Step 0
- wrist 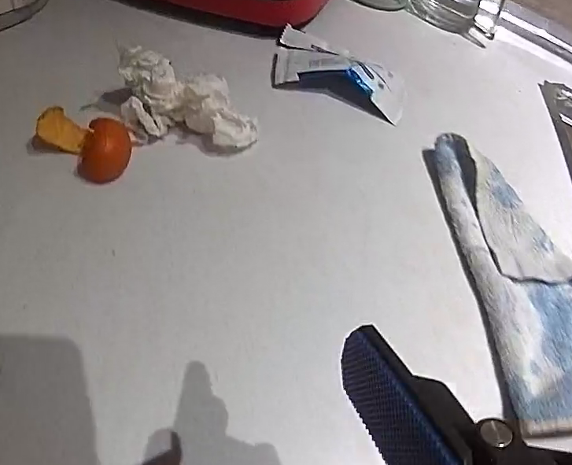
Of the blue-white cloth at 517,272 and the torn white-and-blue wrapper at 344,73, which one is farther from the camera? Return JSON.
{"result": "torn white-and-blue wrapper"}
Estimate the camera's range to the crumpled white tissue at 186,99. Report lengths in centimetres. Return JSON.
{"result_cm": 27.5}
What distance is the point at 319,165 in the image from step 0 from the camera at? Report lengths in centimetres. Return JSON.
{"result_cm": 30.2}
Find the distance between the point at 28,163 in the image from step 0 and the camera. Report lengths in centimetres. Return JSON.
{"result_cm": 25.1}
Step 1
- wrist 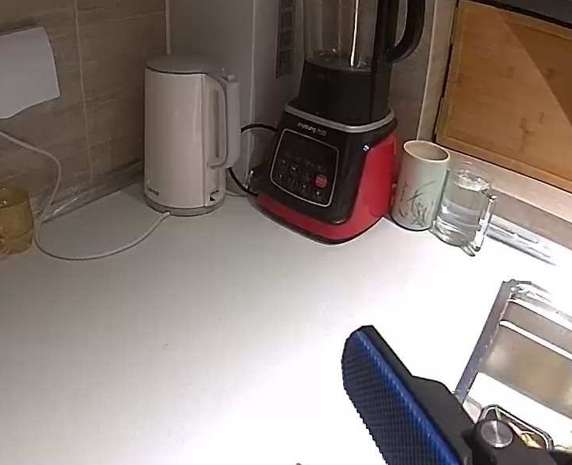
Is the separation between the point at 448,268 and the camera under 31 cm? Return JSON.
{"result": false}
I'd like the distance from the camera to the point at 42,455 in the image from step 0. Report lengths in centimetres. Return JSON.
{"result_cm": 16.0}
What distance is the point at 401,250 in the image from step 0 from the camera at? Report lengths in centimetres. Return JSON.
{"result_cm": 27.3}
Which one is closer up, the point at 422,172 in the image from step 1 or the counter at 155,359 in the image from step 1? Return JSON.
{"result": "counter at 155,359 in the image from step 1"}
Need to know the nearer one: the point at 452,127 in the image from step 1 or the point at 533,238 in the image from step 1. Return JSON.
{"result": "point at 533,238 in the image from step 1"}
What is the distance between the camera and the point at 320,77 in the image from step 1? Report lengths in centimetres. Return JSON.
{"result_cm": 73.2}
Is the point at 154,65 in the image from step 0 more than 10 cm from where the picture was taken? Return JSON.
{"result": true}
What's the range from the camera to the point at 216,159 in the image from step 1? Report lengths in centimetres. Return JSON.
{"result_cm": 78.8}
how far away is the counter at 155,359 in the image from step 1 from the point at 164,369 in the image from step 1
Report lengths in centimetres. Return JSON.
{"result_cm": 2.0}
